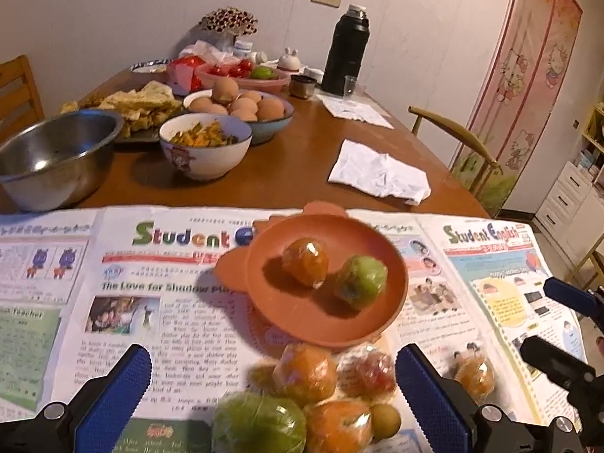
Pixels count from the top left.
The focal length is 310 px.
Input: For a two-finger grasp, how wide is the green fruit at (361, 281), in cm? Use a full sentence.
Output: The green fruit at (361, 281) has a width of 3.8 centimetres.
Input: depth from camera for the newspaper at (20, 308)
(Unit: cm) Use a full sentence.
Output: The camera depth at the newspaper at (20, 308) is 19.8 centimetres.
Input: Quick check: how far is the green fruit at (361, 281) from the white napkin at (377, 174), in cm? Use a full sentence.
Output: As the crow flies, the green fruit at (361, 281) to the white napkin at (377, 174) is 27.9 centimetres.
